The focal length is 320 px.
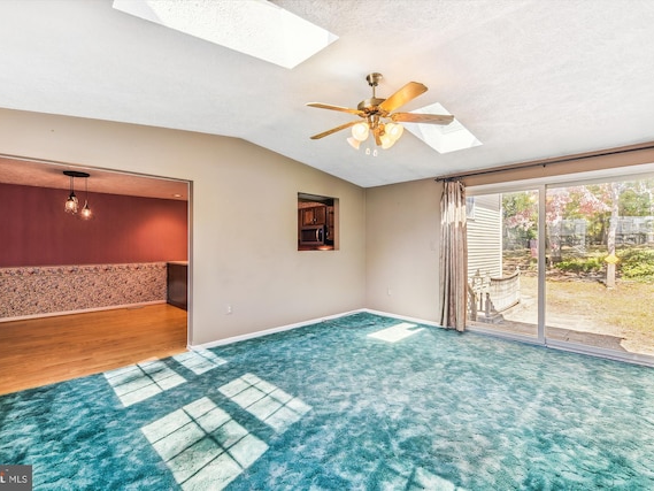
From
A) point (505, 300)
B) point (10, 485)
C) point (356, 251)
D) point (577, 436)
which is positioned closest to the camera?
point (10, 485)

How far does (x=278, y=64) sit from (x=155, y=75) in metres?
1.03

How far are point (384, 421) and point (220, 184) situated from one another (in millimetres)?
3496

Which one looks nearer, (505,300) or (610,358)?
(610,358)

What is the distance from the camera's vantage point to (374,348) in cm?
417

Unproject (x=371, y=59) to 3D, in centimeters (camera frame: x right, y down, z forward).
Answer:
(35, -146, 249)

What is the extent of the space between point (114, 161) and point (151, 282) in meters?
4.48

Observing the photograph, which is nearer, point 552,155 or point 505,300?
point 552,155

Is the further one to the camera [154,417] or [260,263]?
[260,263]

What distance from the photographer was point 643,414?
261 cm

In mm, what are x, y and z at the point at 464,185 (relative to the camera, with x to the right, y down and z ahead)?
(2170, -943, 5050)

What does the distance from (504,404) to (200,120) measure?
424 cm

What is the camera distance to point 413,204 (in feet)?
18.5

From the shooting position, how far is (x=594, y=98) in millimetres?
2861

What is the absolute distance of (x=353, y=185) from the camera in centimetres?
624

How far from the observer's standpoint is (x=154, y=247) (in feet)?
24.8

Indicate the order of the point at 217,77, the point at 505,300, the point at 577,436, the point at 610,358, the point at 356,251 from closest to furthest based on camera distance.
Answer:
1. the point at 577,436
2. the point at 217,77
3. the point at 610,358
4. the point at 505,300
5. the point at 356,251

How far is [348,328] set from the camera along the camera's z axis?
519 centimetres

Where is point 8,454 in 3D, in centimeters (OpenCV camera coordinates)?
(-205, 135, 200)

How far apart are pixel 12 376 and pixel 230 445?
110 inches

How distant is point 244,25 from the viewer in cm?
234

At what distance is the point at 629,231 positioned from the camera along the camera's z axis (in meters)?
3.93

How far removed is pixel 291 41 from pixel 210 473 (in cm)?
307
